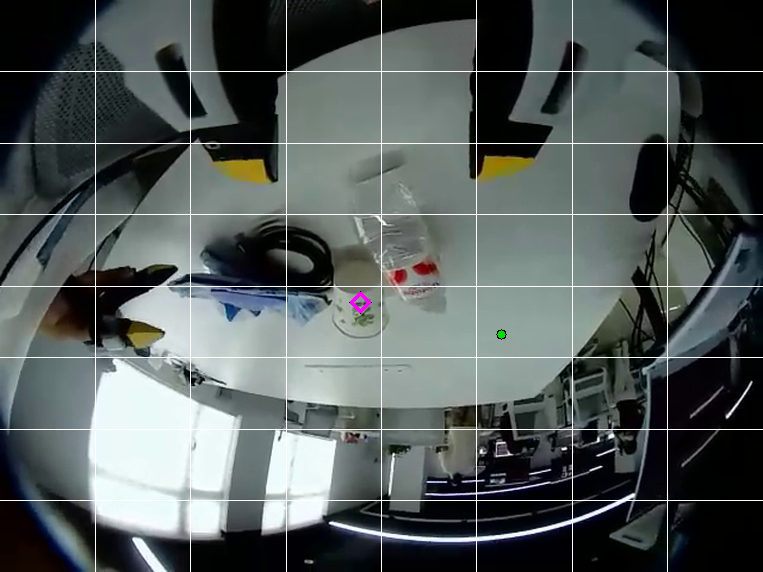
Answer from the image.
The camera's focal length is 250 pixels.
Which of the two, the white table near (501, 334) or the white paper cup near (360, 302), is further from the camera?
The white table
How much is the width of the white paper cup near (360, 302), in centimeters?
5.8 cm
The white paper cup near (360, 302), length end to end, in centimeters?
9.7 cm
